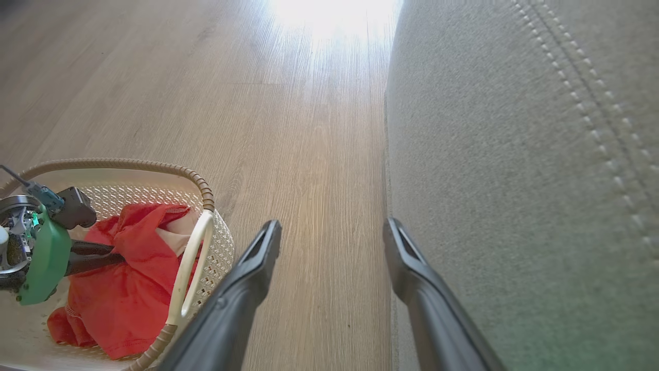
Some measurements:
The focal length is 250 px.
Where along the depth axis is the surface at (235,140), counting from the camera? 52.0 centimetres
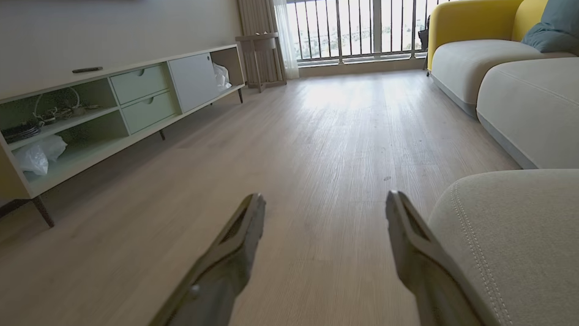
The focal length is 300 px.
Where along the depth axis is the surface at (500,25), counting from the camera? 196.0 centimetres
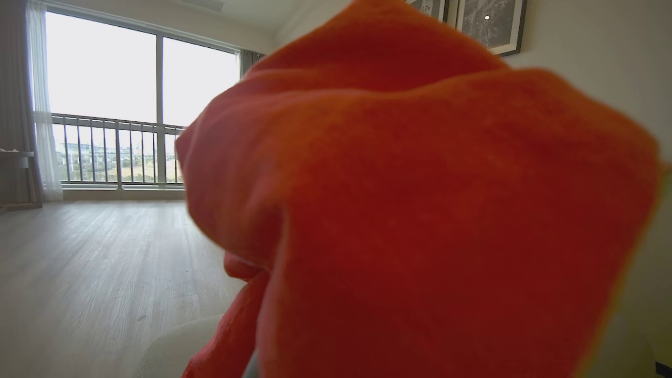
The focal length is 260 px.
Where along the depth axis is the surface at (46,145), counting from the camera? 230.0 centimetres
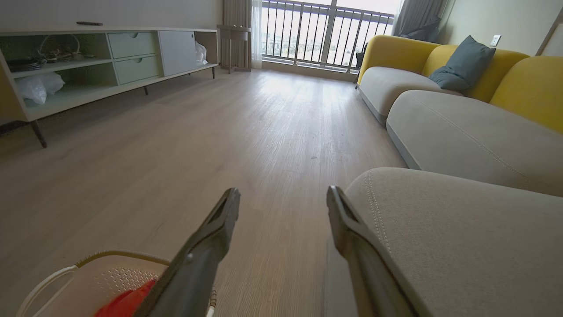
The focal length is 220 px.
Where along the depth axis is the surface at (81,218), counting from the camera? 68.1 centimetres
